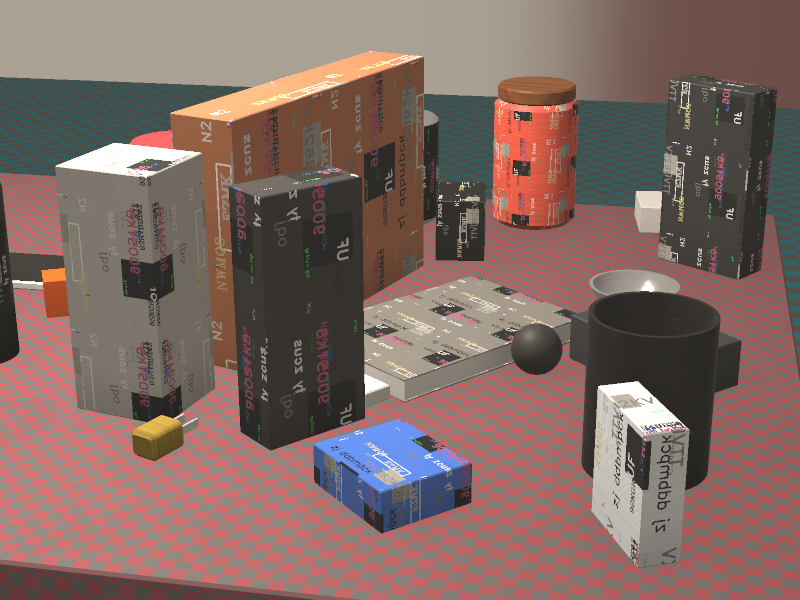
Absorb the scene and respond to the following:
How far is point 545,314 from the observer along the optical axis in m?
1.144

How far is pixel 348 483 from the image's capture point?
2.848ft

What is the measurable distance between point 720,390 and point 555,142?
42.1 cm

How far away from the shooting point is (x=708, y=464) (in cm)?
92.0

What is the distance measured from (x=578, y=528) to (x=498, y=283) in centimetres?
44.6

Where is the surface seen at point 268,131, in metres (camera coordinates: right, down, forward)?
(-0.100, -0.128, 1.053)

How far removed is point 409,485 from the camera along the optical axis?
0.847 m

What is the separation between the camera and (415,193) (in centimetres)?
127.7

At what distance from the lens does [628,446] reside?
0.803 m

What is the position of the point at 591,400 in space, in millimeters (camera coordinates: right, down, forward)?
(125, 65, 900)

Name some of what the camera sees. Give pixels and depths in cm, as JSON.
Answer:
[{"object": "ball", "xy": [536, 349], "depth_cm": 105.0}]

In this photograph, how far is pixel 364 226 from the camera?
120.5cm

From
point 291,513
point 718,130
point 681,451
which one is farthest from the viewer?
point 718,130

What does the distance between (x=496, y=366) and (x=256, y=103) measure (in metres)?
0.276

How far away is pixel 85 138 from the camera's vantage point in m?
4.955

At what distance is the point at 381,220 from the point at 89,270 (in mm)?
331

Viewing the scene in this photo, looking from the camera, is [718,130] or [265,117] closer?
[265,117]

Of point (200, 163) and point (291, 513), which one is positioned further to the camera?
point (200, 163)
